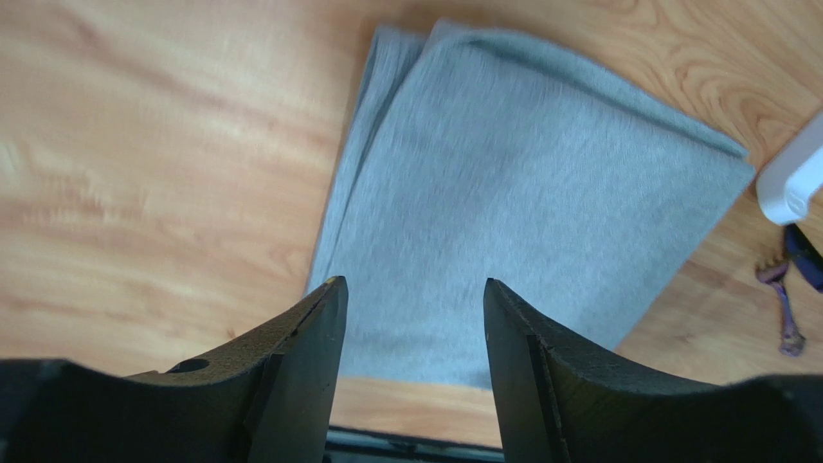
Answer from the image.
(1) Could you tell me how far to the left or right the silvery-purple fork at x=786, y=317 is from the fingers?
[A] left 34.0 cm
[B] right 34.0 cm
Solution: B
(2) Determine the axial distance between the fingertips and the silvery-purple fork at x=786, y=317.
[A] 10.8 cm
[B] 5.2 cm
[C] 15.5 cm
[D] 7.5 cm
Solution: A
